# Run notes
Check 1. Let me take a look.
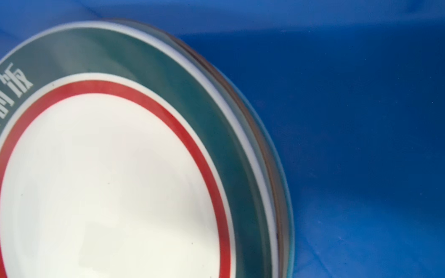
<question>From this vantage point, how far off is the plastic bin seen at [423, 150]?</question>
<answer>5.3 inches.</answer>
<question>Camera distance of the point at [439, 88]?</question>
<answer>5.4 inches.</answer>
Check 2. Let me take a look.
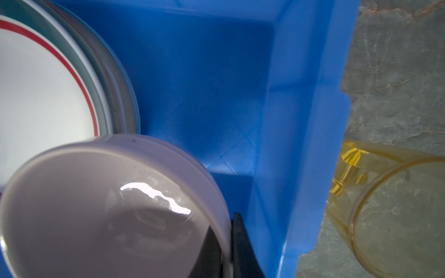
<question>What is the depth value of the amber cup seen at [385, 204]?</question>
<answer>7.5 inches.</answer>
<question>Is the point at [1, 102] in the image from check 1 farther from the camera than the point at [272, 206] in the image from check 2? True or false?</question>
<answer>True.</answer>
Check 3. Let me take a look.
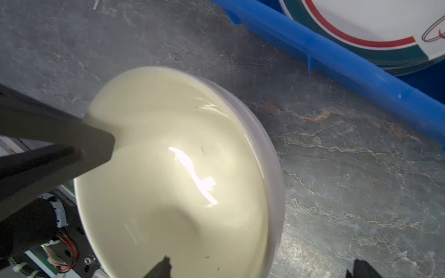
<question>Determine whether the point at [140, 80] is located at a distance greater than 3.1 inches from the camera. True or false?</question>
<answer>True.</answer>
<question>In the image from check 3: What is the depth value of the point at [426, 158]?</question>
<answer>7.9 inches.</answer>
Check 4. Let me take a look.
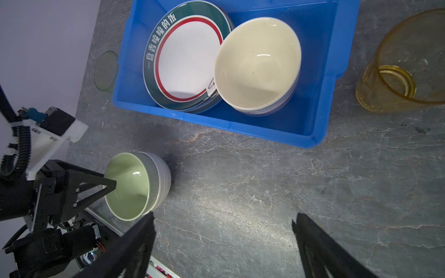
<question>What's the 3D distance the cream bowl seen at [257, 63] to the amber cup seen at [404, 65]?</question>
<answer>7.6 inches.</answer>
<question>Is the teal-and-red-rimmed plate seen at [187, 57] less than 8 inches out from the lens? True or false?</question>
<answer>False.</answer>
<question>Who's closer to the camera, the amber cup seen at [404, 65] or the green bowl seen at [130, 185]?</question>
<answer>The amber cup.</answer>
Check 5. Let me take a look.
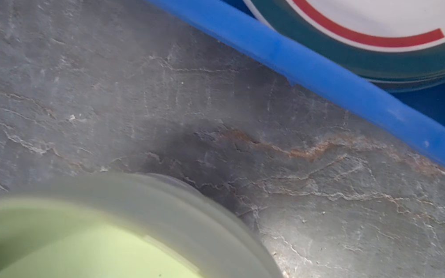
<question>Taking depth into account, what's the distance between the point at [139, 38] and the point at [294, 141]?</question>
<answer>5.3 inches.</answer>
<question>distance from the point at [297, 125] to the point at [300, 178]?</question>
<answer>1.4 inches.</answer>
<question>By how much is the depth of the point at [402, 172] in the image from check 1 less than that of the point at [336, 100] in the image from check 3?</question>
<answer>3.8 inches.</answer>
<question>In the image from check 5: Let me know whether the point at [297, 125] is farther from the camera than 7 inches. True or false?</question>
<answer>True.</answer>
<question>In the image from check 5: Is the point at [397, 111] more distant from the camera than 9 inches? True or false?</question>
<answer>False.</answer>
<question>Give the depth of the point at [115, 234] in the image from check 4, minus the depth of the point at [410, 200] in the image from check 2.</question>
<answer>8.9 inches.</answer>
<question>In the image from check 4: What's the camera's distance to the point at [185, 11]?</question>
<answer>12.2 inches.</answer>
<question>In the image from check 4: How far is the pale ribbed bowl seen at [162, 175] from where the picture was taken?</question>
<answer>11.7 inches.</answer>
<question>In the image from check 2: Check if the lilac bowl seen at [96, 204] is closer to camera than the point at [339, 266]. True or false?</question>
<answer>True.</answer>
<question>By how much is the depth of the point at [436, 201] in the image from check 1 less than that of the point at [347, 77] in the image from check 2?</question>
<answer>1.3 inches.</answer>
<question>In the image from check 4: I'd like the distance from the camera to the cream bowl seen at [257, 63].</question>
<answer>8.9 inches.</answer>
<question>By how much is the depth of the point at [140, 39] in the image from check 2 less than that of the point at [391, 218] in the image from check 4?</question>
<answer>1.9 inches.</answer>
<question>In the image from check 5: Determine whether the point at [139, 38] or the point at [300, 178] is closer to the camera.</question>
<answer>The point at [300, 178].</answer>
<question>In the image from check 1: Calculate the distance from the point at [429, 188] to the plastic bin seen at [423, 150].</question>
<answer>0.6 inches.</answer>
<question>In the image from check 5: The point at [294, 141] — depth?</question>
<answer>8.5 inches.</answer>
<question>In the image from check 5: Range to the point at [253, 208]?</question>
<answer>8.9 inches.</answer>
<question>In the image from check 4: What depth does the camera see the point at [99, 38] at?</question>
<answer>20.7 inches.</answer>
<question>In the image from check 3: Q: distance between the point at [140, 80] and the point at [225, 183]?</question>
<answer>3.0 inches.</answer>
